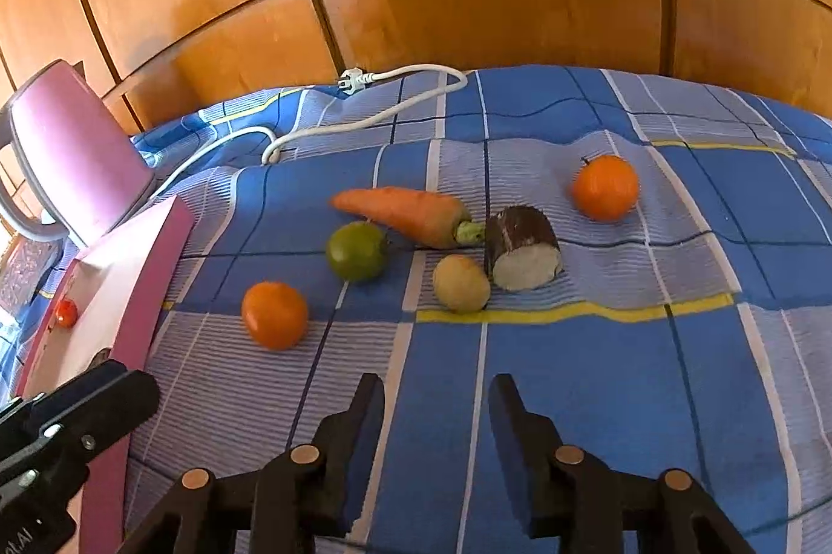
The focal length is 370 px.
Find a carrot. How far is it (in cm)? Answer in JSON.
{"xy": [404, 213], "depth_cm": 20.5}
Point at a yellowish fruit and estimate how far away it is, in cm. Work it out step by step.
Position in the image: (460, 283)
Edges: (459, 255), (463, 313)
Span in the image = sqrt((463 - 459)**2 + (313 - 255)**2) = 58 px
Real span ~ 2.8 cm
Distance from the camera = focal length * real span / span in the image = 370 * 2.8 / 58 = 17.9 cm
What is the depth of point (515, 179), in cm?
23.2
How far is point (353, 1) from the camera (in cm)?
31.9
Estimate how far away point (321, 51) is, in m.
0.369
